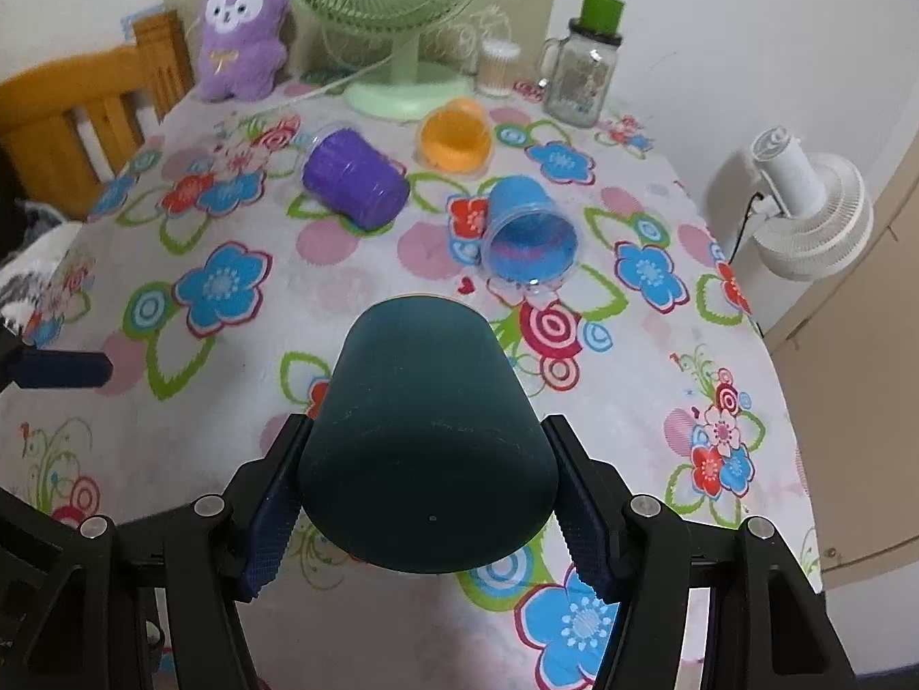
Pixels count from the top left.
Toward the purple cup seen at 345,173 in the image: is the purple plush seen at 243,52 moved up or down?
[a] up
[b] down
b
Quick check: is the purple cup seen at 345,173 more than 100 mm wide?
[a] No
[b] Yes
a
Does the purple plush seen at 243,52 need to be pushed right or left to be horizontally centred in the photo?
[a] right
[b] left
a
